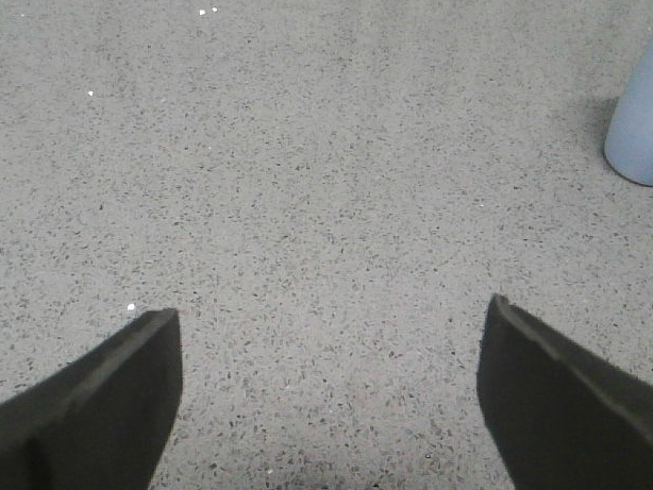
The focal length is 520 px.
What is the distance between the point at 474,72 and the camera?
42.8cm

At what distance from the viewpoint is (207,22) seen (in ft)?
1.46

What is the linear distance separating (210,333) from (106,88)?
0.723 ft

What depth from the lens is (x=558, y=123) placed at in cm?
39.7

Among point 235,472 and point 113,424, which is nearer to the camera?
point 113,424

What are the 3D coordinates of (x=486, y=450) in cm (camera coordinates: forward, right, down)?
(25.8, 7.7, 9.9)

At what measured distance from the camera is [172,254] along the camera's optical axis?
1.017ft

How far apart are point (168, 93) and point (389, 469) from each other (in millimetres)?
300

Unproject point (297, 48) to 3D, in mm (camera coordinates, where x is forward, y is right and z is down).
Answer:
(432, -25, -165)

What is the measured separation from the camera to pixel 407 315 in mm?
296

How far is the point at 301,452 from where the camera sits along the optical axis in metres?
0.25

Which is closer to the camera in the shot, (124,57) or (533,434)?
(533,434)

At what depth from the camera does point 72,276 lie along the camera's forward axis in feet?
0.98

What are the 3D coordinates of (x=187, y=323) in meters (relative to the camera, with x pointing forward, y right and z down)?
(0.285, -0.075, 0.042)

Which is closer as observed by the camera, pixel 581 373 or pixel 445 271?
pixel 581 373

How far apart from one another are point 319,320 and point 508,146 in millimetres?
199

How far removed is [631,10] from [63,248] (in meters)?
0.54

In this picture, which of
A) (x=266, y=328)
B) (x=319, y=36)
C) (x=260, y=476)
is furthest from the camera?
(x=319, y=36)

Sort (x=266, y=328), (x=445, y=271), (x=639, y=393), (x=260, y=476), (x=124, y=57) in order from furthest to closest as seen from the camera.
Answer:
(x=124, y=57), (x=445, y=271), (x=266, y=328), (x=260, y=476), (x=639, y=393)

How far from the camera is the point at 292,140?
0.37 meters

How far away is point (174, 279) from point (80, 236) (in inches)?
2.59

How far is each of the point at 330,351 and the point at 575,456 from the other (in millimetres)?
206

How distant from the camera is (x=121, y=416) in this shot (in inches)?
3.40
